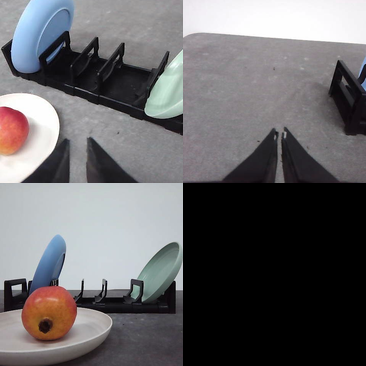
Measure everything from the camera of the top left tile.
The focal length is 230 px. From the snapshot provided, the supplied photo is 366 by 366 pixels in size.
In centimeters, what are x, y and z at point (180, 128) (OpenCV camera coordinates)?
(14.3, 6.1, 38.7)

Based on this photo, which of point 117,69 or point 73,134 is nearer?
point 73,134

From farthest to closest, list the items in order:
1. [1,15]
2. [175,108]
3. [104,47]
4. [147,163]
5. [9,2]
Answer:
1. [9,2]
2. [1,15]
3. [104,47]
4. [147,163]
5. [175,108]

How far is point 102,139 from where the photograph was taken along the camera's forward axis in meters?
0.403

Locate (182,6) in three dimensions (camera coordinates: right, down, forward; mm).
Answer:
(262, -246, 686)

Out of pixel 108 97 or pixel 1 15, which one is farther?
pixel 1 15

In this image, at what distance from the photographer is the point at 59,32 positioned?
494mm

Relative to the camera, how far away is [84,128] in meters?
0.423

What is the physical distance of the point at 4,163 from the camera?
0.384 m

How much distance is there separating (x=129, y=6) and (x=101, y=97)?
15.79 inches

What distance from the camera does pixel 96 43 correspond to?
499mm

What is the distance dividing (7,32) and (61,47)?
266 mm

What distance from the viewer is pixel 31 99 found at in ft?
1.494

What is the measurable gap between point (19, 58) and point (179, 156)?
1.052ft

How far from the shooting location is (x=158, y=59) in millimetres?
535

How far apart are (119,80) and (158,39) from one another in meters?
0.176

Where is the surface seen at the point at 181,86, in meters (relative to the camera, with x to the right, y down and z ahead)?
(0.150, -0.008, 0.398)

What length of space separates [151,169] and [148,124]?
0.273ft

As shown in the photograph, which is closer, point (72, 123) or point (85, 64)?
point (72, 123)

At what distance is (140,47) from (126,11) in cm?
18.6

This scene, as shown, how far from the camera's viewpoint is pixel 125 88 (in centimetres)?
47.4

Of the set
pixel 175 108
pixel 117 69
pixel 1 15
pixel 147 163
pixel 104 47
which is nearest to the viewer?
pixel 175 108

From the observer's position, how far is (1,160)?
39.0 centimetres
